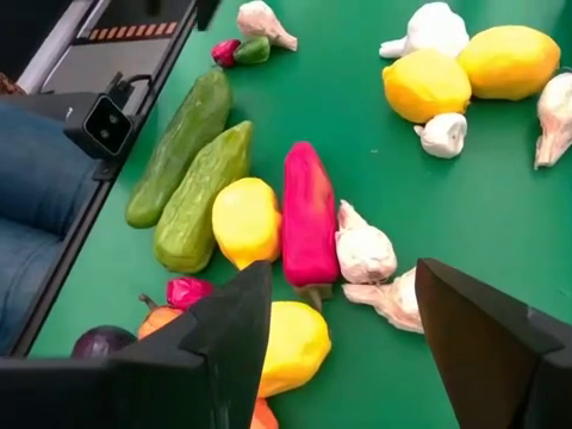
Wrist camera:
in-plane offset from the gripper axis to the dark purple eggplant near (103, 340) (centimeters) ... 13.6 to the left and 10.2 down
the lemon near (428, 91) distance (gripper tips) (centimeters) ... 21.7
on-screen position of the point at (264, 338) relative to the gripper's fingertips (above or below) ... below
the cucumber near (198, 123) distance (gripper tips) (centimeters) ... 25.3
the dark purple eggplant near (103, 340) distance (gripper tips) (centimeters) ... 19.8
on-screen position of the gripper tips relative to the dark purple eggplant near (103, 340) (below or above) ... above
